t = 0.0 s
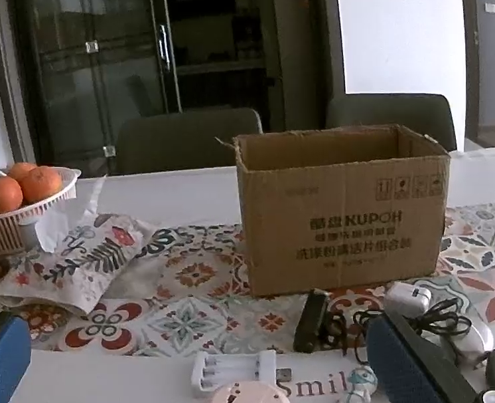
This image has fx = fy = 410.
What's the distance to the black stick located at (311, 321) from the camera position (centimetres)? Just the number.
36.9
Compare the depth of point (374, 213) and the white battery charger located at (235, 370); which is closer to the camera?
white battery charger located at (235, 370)
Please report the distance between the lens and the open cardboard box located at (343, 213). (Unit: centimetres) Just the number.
40.1
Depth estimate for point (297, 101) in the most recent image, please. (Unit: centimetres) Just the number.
187.6
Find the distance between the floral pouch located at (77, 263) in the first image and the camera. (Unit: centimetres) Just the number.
43.6
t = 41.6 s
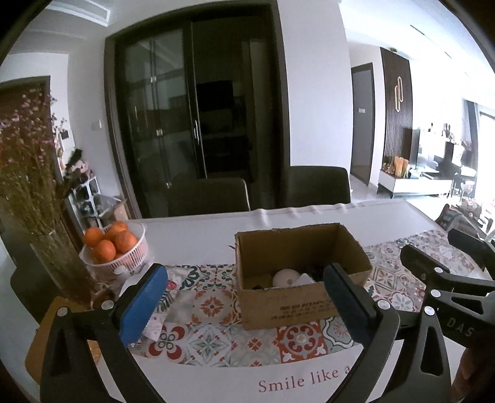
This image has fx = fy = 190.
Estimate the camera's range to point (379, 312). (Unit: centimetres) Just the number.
6.0
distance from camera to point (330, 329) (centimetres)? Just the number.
30.6
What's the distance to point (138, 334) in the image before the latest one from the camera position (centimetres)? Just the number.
40.3
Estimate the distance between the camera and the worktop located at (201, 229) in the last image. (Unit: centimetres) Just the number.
67.0
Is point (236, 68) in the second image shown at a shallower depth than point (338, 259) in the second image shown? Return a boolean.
false
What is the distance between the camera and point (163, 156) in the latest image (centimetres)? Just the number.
154.3
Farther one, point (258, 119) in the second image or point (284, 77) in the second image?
point (258, 119) in the second image
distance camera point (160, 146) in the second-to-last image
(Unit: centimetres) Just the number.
95.0
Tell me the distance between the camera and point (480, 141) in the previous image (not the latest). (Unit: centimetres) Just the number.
347.9
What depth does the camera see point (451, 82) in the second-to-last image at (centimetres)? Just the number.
161.7
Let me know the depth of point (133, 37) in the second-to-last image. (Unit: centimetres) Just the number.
164.4
